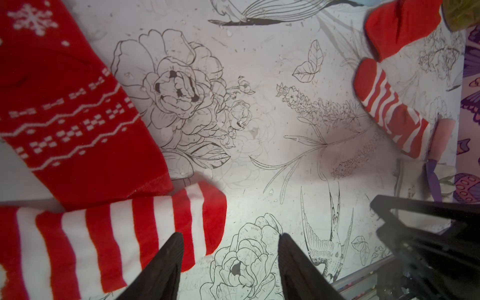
how much to move the arm left or right and up or down so it lines up with the snowflake-patterned red sock at (64, 116)
A. left 0.126 m, then up 0.050 m B. right 0.126 m, then up 0.050 m C. right 0.126 m, then down 0.050 m D. left 0.126 m, then down 0.050 m
A

From the tips of the fingers, how far forward along the approach axis is the snowflake-patterned red sock at (64, 116)?
A. 0.060 m B. 0.031 m C. 0.016 m
A

